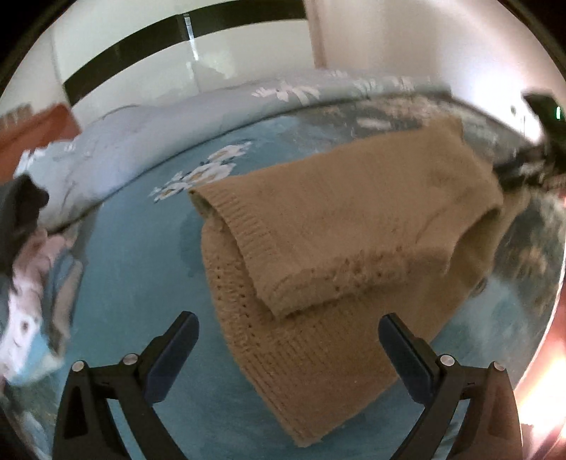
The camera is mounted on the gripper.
For the spot at (302,436) and the spot at (203,400), whose distance to the camera is larger?
The spot at (203,400).
Find the depth of the spot at (236,367). Measure in metres.
About 0.153 m.
Which sits further from the lens, the spot at (289,390) or the spot at (393,77)?
The spot at (393,77).
At what distance from the camera does the spot at (420,106) appear (metres)?
About 0.483 m.
Less than 0.3 m between the lens and the spot at (289,333)? Write 1 for yes and 0 for no.
1
What is the distance between the spot at (393,77) and the spot at (203,400), measured point to point (metres)?
About 1.000 m.
